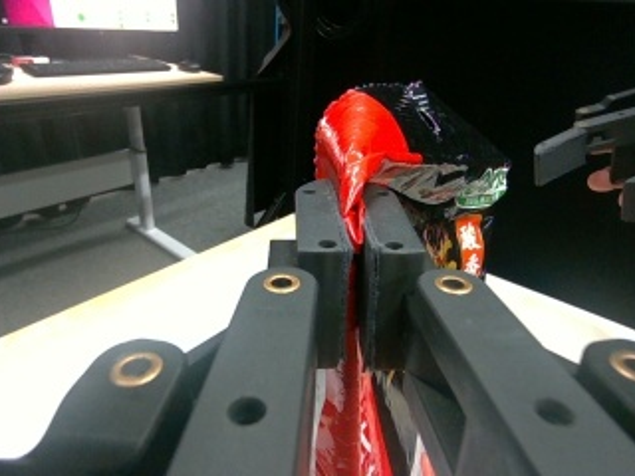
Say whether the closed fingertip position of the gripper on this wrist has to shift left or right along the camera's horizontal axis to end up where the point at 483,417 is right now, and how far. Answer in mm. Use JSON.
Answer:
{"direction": "right", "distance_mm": 17}

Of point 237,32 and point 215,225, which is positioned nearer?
point 215,225

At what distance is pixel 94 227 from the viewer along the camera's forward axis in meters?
1.99

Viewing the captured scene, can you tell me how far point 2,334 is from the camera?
4.407 ft

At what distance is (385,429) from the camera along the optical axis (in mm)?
102

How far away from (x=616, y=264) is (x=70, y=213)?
2157 millimetres

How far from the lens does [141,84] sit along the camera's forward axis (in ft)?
3.93

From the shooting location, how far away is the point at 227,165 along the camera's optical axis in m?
2.80

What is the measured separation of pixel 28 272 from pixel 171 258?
1.742 ft

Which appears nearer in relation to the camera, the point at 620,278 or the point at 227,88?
the point at 620,278

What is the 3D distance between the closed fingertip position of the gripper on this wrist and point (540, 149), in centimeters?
21.8

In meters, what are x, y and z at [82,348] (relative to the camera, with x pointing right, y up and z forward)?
(-0.228, -0.107, 0.413)

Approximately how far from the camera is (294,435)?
0.05 meters

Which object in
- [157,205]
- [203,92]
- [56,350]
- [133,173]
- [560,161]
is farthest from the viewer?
[157,205]

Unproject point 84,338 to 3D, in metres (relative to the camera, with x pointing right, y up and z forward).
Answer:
(-0.232, -0.100, 0.425)

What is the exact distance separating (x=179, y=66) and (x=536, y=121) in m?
1.17

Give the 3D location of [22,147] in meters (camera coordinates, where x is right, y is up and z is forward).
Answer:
(-1.265, 0.388, 1.823)

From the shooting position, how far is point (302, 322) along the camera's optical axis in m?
0.07

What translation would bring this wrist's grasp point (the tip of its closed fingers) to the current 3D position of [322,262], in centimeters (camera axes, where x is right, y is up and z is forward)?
(-0.3, -0.9, -2.3)

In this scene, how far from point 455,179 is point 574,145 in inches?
7.92

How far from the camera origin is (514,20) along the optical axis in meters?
1.03

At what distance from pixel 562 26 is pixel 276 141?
91.7cm

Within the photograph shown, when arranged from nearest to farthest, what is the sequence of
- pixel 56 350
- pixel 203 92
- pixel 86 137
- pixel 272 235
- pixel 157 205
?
pixel 56 350 → pixel 272 235 → pixel 203 92 → pixel 86 137 → pixel 157 205

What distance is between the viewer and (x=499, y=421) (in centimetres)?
5.1

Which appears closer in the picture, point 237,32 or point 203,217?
point 203,217

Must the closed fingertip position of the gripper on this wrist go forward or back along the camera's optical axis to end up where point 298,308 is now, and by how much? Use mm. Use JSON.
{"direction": "back", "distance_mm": 38}

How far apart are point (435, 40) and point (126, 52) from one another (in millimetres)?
1218
